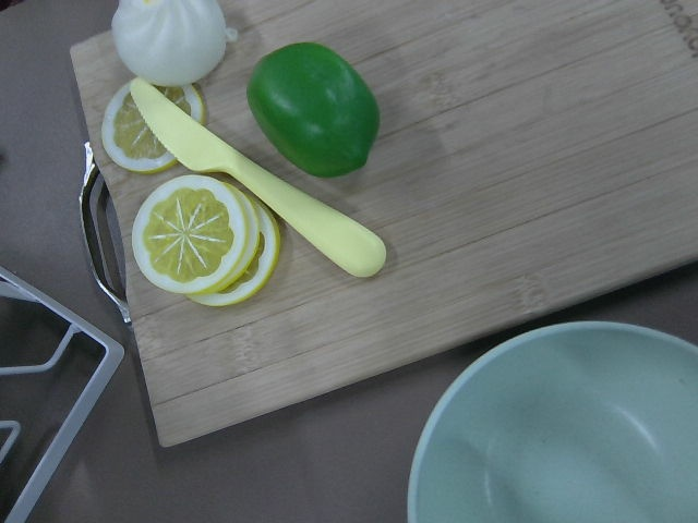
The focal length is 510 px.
### Range to the spot at pixel (43, 337)? Use a full sentence.
From where the picture was taken, the spot at pixel (43, 337) is about 27.6 cm away.

### Could you tell me how far apart the spot at pixel (531, 506) and the spot at pixel (648, 354) really are? Use a full sentence.
The estimated distance from the spot at pixel (648, 354) to the spot at pixel (531, 506) is 8.5 cm.

### The spot at pixel (274, 223) vs the spot at pixel (648, 354): how much deeper into the scene is the first? Use a full sentence.
How much farther the spot at pixel (274, 223) is than the spot at pixel (648, 354) from the camera: 6.0 cm.

